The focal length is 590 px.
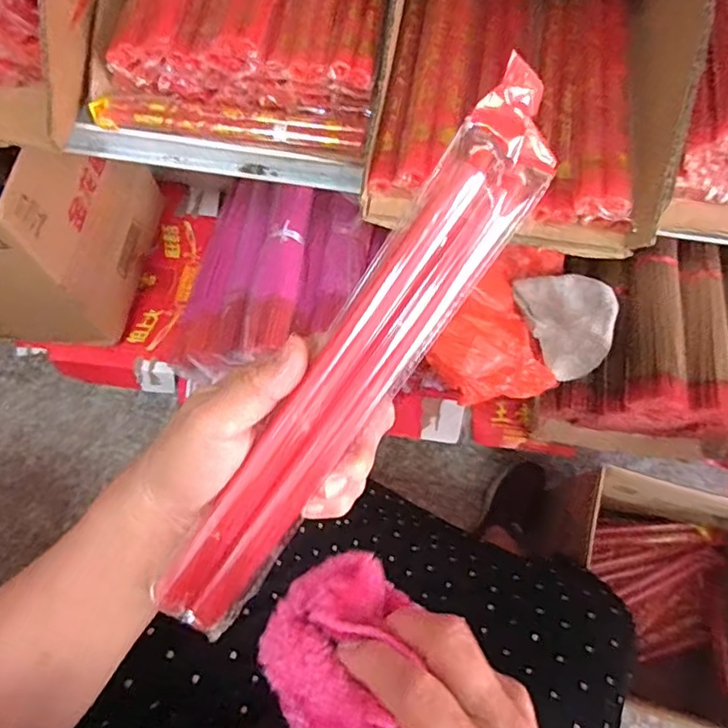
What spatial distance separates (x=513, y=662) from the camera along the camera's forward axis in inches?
22.49

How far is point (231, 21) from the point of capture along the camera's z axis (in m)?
0.512

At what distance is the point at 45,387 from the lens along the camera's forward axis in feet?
4.094

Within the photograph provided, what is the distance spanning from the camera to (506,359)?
84.8 centimetres

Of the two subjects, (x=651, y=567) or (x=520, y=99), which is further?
(x=651, y=567)

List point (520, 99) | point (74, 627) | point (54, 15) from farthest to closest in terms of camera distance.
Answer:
1. point (54, 15)
2. point (74, 627)
3. point (520, 99)

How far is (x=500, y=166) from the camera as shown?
0.239 metres

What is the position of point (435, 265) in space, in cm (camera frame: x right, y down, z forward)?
(3.0, -4.1, 24.6)

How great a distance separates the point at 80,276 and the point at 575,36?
2.462ft

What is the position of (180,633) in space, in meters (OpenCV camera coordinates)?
(-0.147, 0.216, 0.470)

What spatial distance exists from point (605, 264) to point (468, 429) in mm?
353

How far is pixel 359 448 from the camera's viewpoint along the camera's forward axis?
0.891 ft

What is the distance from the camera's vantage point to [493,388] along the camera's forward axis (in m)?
0.853

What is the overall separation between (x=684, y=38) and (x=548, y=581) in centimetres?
55.8

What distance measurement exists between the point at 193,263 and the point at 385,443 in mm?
523

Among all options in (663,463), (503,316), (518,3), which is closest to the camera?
(518,3)

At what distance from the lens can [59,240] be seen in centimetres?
84.8

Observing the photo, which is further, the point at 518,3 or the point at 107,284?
the point at 107,284

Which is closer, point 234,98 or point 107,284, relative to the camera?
point 234,98

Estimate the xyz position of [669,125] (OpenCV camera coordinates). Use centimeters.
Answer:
(26.7, -20.9, 51.2)

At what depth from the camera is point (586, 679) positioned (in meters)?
0.547

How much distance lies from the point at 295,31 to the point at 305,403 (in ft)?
1.422

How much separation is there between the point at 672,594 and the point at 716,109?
81.6cm
